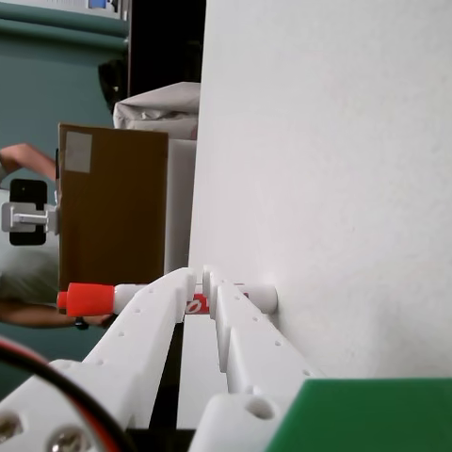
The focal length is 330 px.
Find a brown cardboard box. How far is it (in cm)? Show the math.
Pixel: (114, 169)
Opposite edges: (60, 206), (165, 206)
Size in pixels = 165 - 60 = 105 px
Physical size ≈ 21.5 cm
Distance from the camera = focal length × physical size / size in pixels = 330 × 21.5 / 105 = 67.6 cm
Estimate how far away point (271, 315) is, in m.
0.201
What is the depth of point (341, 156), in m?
0.137
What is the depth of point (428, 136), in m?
0.100
